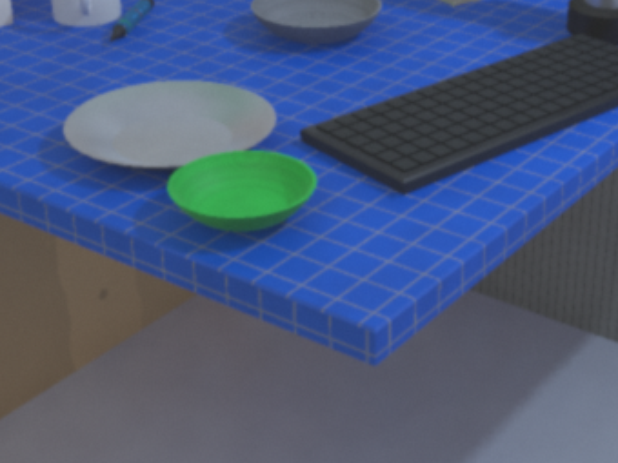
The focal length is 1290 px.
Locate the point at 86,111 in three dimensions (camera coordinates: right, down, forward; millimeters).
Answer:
(-188, -102, 1112)

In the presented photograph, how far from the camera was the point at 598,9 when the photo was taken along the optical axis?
4.170 feet

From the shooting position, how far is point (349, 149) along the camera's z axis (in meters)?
1.047

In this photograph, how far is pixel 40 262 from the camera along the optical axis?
1.971 m

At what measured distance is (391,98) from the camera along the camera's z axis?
1135mm

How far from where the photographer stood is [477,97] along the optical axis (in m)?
1.128

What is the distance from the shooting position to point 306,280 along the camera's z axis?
898 millimetres

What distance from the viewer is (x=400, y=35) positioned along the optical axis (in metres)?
1.313

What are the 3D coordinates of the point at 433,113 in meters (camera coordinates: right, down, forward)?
(0.107, -0.102, 1.099)

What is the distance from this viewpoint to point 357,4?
4.403 feet

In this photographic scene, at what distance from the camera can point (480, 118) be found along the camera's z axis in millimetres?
1087
